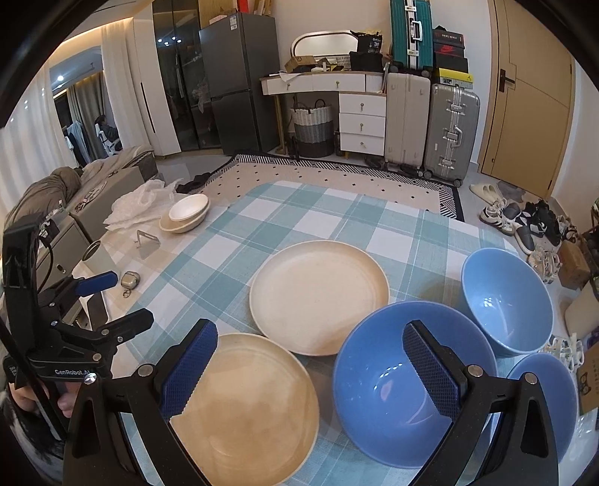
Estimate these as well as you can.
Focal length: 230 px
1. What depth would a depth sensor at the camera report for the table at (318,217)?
Roughly 21.7 inches.
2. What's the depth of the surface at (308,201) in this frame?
Roughly 23.5 inches.
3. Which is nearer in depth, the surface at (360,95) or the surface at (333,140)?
The surface at (360,95).
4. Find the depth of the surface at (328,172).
Roughly 71.6 inches.
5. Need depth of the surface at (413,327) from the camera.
Roughly 3.8 inches.
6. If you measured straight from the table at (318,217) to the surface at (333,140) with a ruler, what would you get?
Roughly 72.4 inches.
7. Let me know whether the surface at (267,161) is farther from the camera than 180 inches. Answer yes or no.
No.
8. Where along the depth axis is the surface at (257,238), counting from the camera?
Roughly 20.2 inches.
